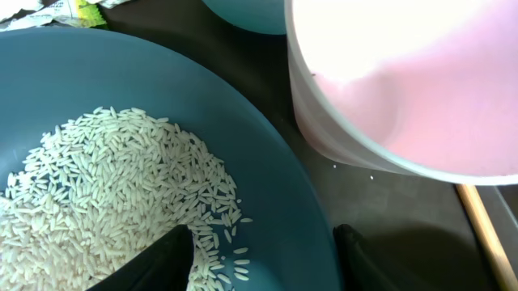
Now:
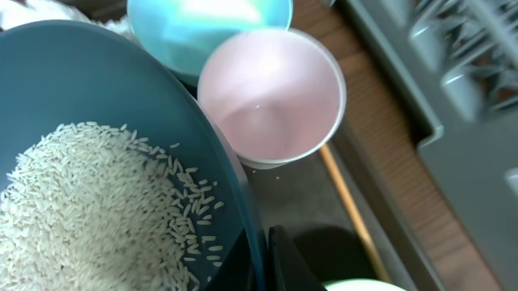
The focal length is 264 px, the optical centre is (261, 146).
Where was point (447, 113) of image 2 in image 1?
out of view
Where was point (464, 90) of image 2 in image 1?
out of view
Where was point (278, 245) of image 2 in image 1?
on the gripper
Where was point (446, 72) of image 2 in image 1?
out of view
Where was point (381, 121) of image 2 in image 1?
out of view
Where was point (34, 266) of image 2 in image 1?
out of view
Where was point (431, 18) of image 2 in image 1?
out of view
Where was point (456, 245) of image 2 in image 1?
out of view
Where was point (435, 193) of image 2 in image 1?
out of view
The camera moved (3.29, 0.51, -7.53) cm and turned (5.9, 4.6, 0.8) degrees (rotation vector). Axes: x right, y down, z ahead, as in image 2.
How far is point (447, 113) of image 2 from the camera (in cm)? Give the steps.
Match in image 1: out of view, so can't triangulate
Depth by eye ~ 17.9 cm
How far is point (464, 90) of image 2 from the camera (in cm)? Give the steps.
Match in image 1: out of view, so can't triangulate
Depth by eye ~ 16.7 cm
